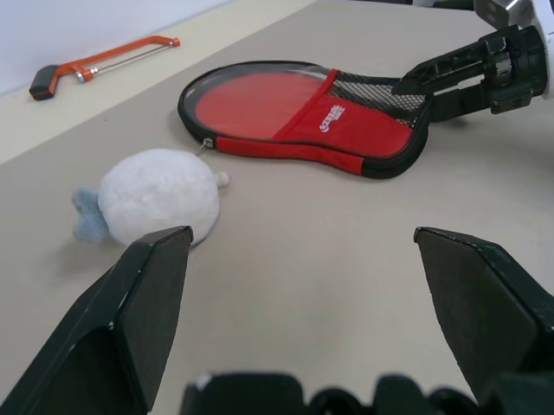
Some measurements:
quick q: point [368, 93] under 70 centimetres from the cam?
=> yep
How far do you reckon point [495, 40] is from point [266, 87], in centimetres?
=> Somewhere around 23.8 centimetres.
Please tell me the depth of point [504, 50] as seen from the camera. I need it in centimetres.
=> It's about 25.8 centimetres away.
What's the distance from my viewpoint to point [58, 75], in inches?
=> 21.3 inches from the camera.
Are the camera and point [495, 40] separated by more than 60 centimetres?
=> nope
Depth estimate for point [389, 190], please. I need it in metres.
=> Its depth is about 0.284 metres.
